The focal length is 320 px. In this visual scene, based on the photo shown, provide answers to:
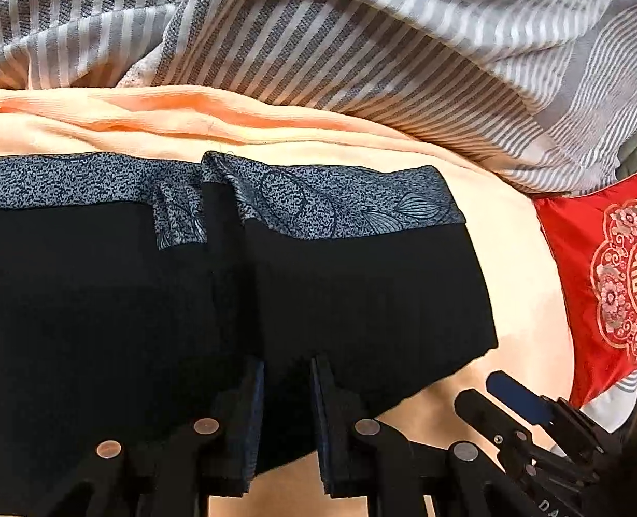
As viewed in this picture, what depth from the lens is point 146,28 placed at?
14.3 centimetres

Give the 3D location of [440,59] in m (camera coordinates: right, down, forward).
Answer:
(0.111, -0.176, 0.227)

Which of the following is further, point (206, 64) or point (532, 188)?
point (532, 188)

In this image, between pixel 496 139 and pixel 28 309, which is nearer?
pixel 28 309

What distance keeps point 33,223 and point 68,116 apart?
7.8 cm

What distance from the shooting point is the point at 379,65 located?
0.749 ft

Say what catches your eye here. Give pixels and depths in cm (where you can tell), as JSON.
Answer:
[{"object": "grey-and-white striped blanket", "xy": [338, 33], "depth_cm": 19.5}, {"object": "peach sheet", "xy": [514, 250], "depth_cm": 39.7}, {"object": "red embroidered cushion", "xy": [618, 282]}, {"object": "black pants", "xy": [130, 322]}]

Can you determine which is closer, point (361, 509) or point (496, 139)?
point (361, 509)

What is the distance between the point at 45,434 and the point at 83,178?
0.476 feet

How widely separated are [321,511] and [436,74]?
366 millimetres

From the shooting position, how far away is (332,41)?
0.200m

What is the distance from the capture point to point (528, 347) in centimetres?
37.0

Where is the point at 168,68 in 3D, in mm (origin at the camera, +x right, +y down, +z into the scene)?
(-100, -136, 176)

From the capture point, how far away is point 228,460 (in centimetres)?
6.3

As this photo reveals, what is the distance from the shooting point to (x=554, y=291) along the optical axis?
1.584ft

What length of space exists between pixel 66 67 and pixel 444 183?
35.8 centimetres

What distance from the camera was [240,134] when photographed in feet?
0.780

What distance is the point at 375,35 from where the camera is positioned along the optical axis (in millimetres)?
201
